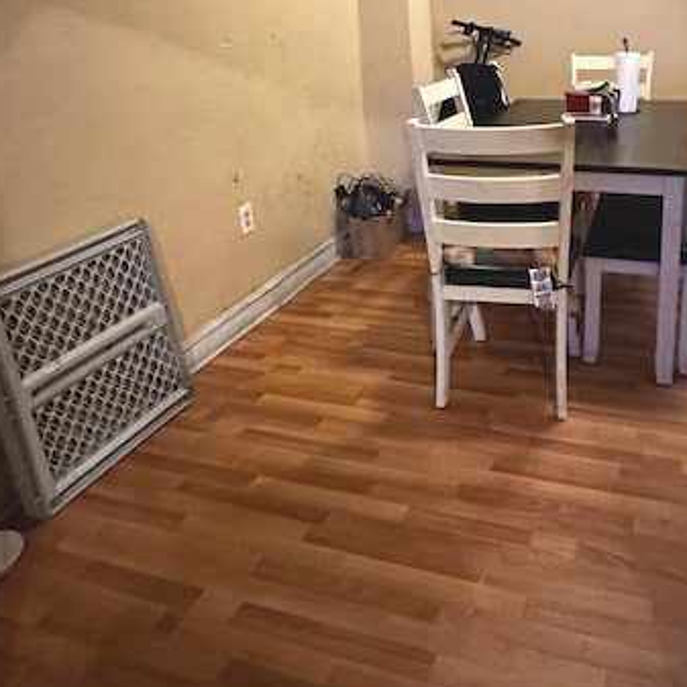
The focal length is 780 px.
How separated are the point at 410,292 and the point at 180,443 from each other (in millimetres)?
1376

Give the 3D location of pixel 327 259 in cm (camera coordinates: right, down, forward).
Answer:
(-7, -40, 383)

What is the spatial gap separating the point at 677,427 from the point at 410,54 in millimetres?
2542

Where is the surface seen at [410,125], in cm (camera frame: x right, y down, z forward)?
(19, -59, 213)

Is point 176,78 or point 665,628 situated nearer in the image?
point 665,628

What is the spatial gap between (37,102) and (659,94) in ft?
12.3

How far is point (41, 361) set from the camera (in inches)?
84.2

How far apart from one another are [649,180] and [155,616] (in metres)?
1.72

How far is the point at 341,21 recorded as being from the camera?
3.84 m

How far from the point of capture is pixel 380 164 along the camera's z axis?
4.20 meters

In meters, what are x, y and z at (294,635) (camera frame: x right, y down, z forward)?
(-0.10, 0.61, 1.64)

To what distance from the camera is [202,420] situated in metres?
2.54

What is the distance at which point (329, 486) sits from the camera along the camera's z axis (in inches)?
83.7

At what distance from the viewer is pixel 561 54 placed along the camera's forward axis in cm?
481

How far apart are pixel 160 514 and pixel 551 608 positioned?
1034 mm

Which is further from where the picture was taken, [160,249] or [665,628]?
[160,249]

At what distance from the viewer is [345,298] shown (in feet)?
11.3

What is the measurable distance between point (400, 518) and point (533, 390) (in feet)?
2.50

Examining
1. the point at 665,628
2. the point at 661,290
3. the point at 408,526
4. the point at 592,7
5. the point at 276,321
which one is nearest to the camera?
the point at 665,628

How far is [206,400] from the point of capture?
267 centimetres

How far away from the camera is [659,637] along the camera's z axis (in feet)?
4.91

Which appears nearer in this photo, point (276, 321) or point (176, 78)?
point (176, 78)

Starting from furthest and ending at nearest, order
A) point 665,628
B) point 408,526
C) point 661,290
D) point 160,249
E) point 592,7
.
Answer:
point 592,7 > point 160,249 > point 661,290 > point 408,526 > point 665,628
